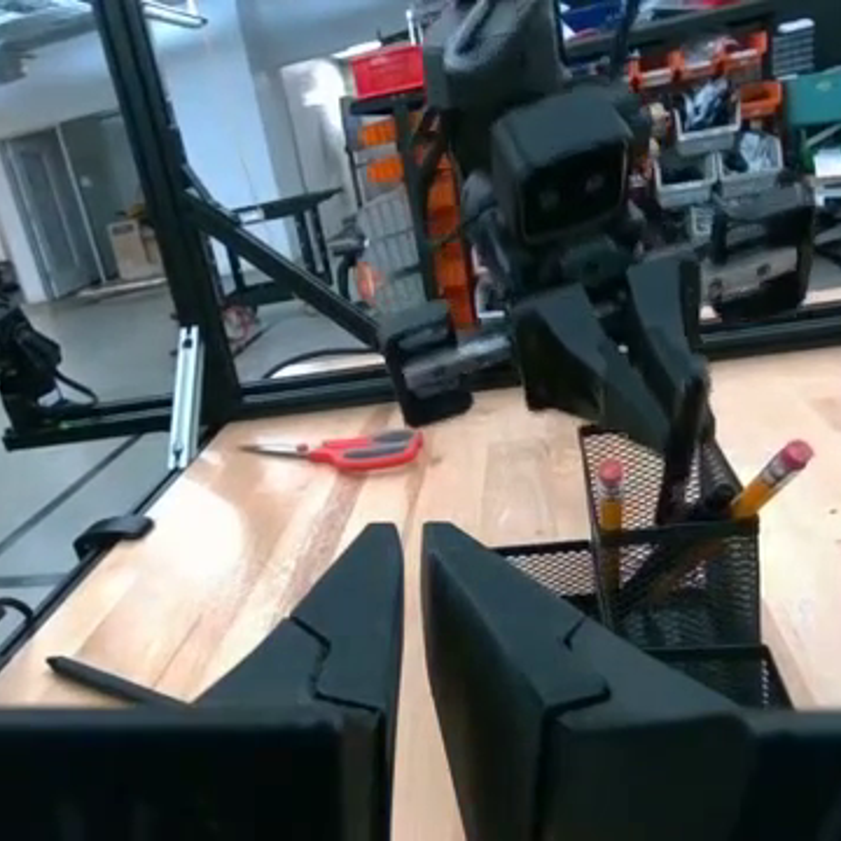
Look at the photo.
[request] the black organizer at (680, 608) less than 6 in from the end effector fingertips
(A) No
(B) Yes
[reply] A
